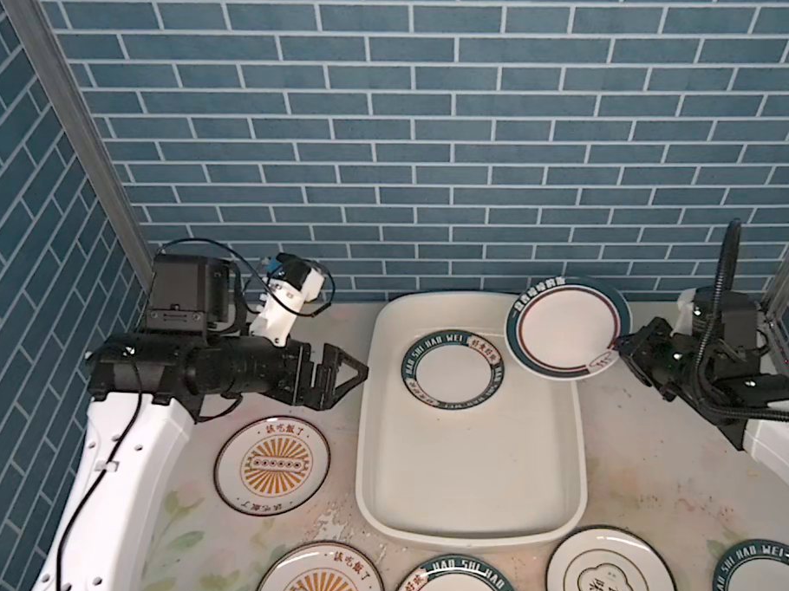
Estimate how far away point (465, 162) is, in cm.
103.4
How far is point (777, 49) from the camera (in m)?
0.90
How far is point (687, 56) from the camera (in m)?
0.91
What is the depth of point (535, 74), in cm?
92.0
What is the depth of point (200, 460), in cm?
100.1
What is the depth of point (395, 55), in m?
0.90
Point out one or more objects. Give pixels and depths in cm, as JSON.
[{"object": "green rimmed plate beside bin", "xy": [451, 369], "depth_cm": 112.2}]
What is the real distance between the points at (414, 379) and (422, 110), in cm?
43.2
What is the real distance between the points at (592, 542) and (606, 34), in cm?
71.1
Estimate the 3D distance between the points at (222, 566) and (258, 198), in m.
0.60
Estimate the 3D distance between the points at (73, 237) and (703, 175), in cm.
100.8
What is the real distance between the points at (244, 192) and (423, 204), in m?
0.30
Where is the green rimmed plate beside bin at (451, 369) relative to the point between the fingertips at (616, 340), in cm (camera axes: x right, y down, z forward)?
-22.8, 4.2, 23.7
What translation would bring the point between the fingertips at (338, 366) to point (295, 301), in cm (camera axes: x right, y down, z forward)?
-3.1, -6.6, -8.0
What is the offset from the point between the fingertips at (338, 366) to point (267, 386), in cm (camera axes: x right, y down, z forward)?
-5.4, 1.9, -10.0
